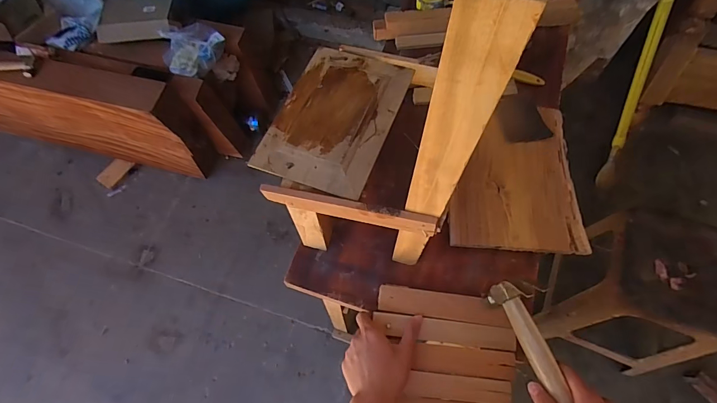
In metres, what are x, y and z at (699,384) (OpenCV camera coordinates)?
(0.946, 0.507, 1.040)

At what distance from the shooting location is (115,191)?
1.607m

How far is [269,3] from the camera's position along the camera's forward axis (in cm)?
196.8

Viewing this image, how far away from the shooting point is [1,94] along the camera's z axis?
56.47 inches

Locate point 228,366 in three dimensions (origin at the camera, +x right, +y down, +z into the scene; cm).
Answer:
(-47.5, 60.1, 136.5)

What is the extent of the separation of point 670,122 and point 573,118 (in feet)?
1.221

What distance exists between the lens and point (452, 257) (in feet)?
2.080

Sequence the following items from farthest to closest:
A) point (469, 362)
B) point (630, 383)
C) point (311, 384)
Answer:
point (311, 384) → point (630, 383) → point (469, 362)

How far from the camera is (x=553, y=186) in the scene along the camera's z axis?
0.674 m

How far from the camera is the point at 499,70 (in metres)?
0.207

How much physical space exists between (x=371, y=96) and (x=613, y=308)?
0.800 meters

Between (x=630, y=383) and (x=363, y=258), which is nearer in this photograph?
(x=363, y=258)

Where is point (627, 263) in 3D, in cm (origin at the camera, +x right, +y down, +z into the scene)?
(59.3, 13.7, 82.6)

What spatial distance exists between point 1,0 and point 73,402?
1667 mm

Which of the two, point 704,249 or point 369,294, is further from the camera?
point 704,249

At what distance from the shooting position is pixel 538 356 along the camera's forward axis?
479 mm

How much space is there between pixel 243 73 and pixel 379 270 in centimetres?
134.1

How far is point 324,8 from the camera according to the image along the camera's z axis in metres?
2.064

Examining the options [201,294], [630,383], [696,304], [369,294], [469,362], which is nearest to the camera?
[469,362]

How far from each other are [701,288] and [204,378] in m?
1.469

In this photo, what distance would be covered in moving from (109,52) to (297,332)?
136.2 centimetres

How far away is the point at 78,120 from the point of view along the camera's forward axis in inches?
59.87

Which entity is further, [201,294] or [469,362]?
[201,294]
